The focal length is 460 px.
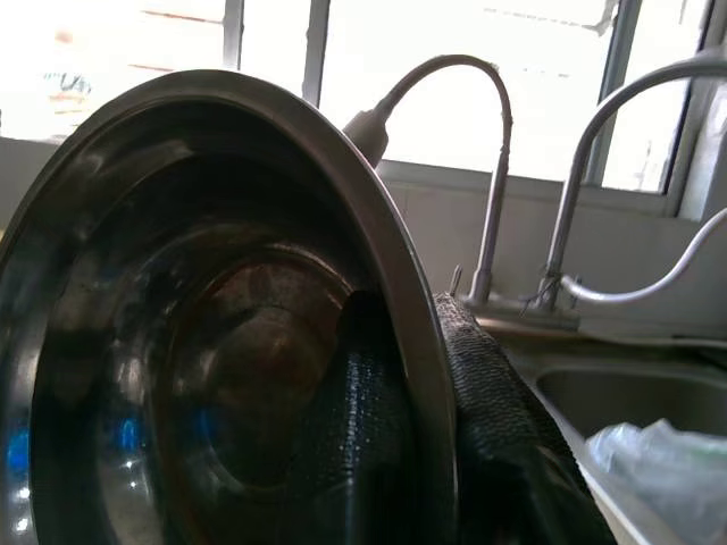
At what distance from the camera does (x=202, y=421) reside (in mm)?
142

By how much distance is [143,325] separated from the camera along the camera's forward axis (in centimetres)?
14.4

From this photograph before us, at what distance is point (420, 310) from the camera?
0.207 ft

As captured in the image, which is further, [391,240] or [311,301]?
[311,301]

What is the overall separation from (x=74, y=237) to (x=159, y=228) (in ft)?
0.074

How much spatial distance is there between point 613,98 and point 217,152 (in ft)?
1.690

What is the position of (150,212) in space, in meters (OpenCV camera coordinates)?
(-0.061, -0.015, 0.130)

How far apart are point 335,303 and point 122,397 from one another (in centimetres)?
7.8

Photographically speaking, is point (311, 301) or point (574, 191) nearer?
point (311, 301)

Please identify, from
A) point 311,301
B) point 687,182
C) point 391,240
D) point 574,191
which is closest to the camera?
point 391,240

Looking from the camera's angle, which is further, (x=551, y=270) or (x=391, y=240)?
(x=551, y=270)

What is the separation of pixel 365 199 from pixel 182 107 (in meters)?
0.050

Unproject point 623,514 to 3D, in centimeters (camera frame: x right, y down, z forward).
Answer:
(17.8, 17.1, 31.7)

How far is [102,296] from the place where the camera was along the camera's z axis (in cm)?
13.9

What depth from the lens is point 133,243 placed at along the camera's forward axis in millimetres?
135

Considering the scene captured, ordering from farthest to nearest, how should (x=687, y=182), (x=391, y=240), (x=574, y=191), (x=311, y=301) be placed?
(x=687, y=182)
(x=574, y=191)
(x=311, y=301)
(x=391, y=240)

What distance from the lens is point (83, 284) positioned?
0.445 feet

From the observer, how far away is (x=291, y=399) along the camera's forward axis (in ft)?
0.427

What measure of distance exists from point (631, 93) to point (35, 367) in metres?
0.563

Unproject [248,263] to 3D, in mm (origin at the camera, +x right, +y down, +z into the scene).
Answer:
(-35, -1, 137)

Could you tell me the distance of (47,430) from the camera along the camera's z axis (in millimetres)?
135

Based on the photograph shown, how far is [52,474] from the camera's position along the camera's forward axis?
5.25 inches

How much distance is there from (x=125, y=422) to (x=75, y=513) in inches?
1.04
